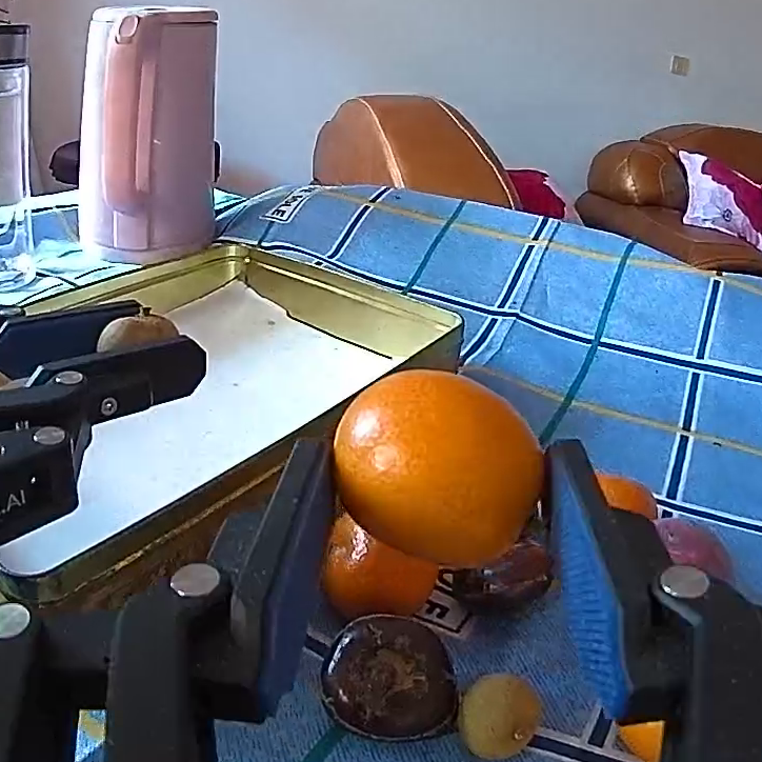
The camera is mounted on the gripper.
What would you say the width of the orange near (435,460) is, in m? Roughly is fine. 0.04 m
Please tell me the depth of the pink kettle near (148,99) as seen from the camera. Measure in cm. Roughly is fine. 48 cm
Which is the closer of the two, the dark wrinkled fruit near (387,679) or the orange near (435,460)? the orange
